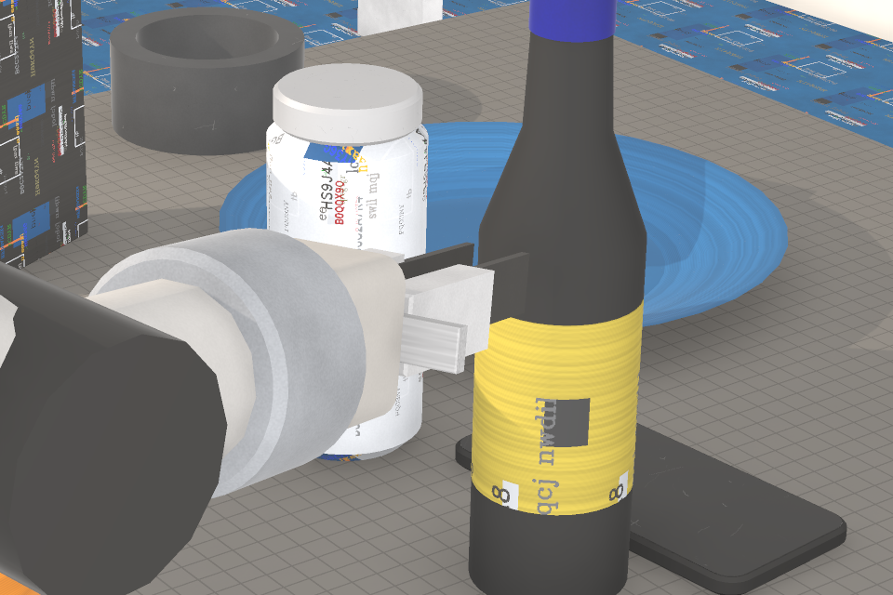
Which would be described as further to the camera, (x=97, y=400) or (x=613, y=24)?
(x=613, y=24)

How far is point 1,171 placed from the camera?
1.242 meters

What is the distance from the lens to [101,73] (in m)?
4.011

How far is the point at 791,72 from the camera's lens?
4094 millimetres

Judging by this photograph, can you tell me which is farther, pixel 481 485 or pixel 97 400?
pixel 481 485

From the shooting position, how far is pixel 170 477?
0.691 meters

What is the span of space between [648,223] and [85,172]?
0.274 m

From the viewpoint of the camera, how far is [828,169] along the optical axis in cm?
141.9

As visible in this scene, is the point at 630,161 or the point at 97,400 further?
the point at 630,161

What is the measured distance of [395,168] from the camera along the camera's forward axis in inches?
41.38

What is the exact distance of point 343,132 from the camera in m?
1.041

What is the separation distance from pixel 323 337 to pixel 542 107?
0.651 ft

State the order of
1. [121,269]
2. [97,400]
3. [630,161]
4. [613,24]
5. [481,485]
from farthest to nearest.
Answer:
[630,161]
[481,485]
[613,24]
[121,269]
[97,400]

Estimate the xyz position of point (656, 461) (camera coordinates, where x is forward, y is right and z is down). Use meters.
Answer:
(1.090, 0.084, 0.066)

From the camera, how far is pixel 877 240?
1331 millimetres

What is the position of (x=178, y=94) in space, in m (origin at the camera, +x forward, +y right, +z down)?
(1.403, -0.139, -0.105)

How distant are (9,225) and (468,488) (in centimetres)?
29.5

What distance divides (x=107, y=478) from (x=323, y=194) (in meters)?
0.386

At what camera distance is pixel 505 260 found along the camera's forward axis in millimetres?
913

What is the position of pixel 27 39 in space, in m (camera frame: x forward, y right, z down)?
(1.237, -0.191, -0.118)

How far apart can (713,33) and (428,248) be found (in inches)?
118.76

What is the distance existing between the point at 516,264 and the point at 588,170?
45 millimetres

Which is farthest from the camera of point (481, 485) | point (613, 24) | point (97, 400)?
point (481, 485)
